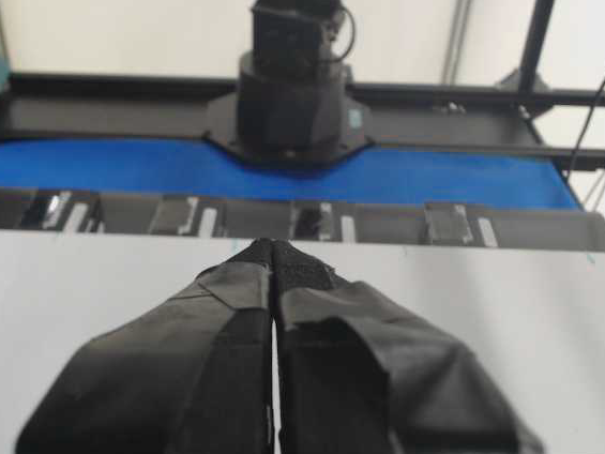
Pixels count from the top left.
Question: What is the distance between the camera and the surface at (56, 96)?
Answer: Roughly 82.5 centimetres

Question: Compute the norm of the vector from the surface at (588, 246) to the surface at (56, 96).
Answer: Roughly 62.1 centimetres

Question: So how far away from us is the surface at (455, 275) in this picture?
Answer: Roughly 37.5 centimetres

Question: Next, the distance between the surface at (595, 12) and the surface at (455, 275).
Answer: Roughly 122.9 centimetres

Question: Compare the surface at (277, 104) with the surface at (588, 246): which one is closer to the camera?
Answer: The surface at (588, 246)

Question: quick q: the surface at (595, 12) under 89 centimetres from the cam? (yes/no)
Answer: No

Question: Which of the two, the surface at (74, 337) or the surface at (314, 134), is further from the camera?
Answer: The surface at (314, 134)

